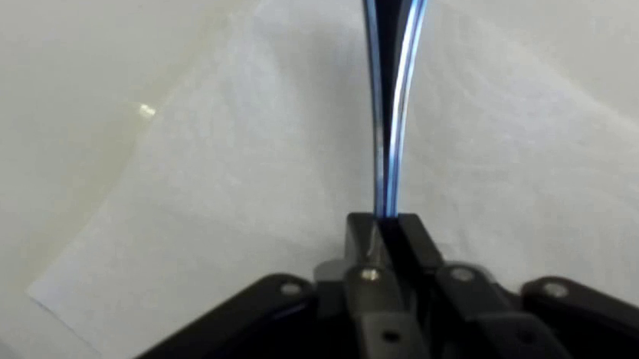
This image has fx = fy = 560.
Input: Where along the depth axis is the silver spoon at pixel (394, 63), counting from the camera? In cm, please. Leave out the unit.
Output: 15.2
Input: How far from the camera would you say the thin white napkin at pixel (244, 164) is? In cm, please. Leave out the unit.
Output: 20.5
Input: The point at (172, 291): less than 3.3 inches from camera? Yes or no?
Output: No.
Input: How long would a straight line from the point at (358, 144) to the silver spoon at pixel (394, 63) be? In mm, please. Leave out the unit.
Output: 48
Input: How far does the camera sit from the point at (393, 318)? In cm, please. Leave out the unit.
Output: 10.4
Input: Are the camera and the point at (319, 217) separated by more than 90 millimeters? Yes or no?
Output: Yes.
